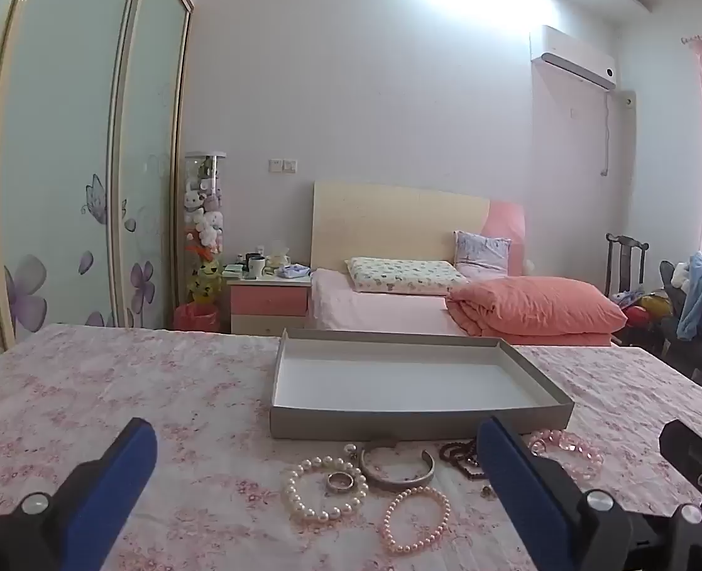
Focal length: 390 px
Judging from the image, how far is the silver cuff at (396, 473) from the bed at (384, 306)? Use meters. Roughly is fine. Reply in plain English.
Answer: The distance is about 1.5 metres.
From where the camera stands, is the surface at (351, 461) or the wardrobe at (7, 156) closer? Reply in plain English.
Answer: The surface at (351, 461) is closer.
If I'm looking through this camera, how far away is the silver cuff at (396, 473)? Use meters. Roughly is fine. Reply in plain English.
Answer: The depth is 0.3 metres.
Which is nearer to us in this shot, the surface at (124, 306) or the nightstand at (268, 299)? Reply in plain English.
Answer: That's the surface at (124, 306).
What is the direct line distance between the surface at (385, 231) and the surface at (595, 322)? Use meters. Roughly is fine. Reply in plain English.
Answer: I get 1.4 metres.
What's the distance from my viewpoint to the surface at (385, 231)? Use meters. Roughly is fine. Reply in plain English.
Answer: Looks like 2.4 metres.
How far away from the viewer does the empty grey tray at (420, 420) sit? Use meters. Roughly is fine. Reply in plain English.
Answer: It's 0.3 metres away.
